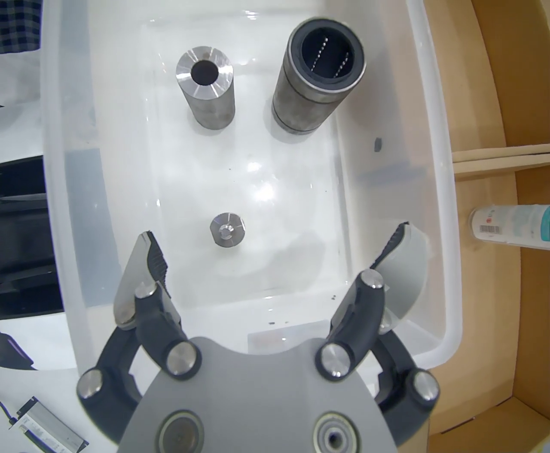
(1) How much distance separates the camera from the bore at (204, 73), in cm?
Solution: 13.7 cm.
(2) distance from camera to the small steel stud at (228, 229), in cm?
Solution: 13.8 cm.
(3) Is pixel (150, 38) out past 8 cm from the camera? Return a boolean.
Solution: True
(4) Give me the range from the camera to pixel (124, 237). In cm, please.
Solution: 17.7 cm.
